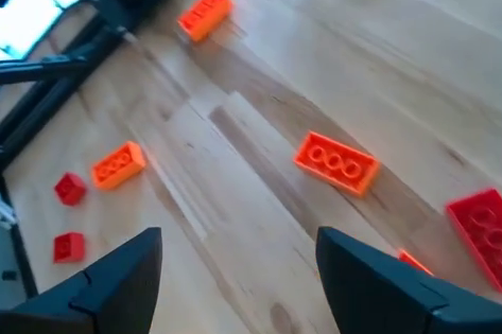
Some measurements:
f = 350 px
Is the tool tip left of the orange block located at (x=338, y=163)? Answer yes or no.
yes

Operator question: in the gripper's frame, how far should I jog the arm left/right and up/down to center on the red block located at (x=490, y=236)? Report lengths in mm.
In the gripper's frame, pointing the fingers straight at the red block located at (x=490, y=236) calls for a shift of 179 millimeters to the right and 60 millimeters down.

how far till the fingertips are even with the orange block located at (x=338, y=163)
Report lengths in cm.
19.0 centimeters along the approach axis.

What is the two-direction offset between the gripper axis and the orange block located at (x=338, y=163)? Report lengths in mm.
The sideways and vertical offset from the gripper's axis to the orange block located at (x=338, y=163) is 100 millimeters to the right and 35 millimeters down.

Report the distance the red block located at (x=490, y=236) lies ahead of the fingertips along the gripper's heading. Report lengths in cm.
The red block located at (x=490, y=236): 10.8 centimeters.

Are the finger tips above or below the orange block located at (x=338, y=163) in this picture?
In the picture, the finger tips are below the orange block located at (x=338, y=163).

